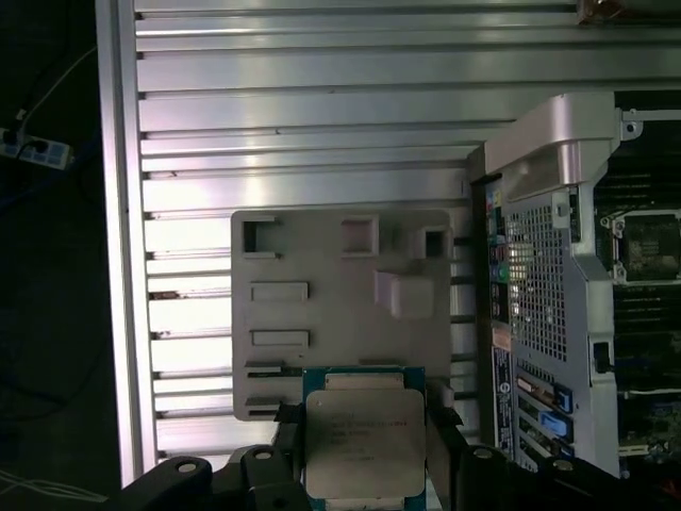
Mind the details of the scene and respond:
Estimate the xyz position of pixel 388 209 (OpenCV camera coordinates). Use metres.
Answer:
(0.051, -0.053, 0.426)

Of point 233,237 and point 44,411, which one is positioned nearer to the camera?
point 233,237

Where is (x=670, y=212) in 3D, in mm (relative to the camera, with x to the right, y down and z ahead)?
(334, -50, 419)

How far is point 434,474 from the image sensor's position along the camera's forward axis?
13.4 centimetres

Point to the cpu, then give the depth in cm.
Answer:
(364, 445), 14.9 cm

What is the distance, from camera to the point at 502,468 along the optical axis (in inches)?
4.21

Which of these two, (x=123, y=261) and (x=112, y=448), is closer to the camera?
(x=123, y=261)

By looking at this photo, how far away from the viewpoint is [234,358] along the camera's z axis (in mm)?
414

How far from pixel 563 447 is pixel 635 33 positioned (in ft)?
1.400

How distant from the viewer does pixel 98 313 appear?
1.194 meters

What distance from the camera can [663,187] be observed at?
41.8 cm

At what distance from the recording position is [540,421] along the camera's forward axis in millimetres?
336

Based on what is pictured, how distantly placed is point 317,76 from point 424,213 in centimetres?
17.4

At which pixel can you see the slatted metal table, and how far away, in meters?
(320, 106), 0.423 meters

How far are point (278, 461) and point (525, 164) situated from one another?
0.976 feet

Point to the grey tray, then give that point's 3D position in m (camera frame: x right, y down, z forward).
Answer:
[341,309], at (0.002, 0.047, 0.418)

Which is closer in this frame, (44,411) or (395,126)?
(395,126)

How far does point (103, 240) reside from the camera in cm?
119.1

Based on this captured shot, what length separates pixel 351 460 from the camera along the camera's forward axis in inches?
5.86

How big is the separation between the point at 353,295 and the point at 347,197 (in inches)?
3.86
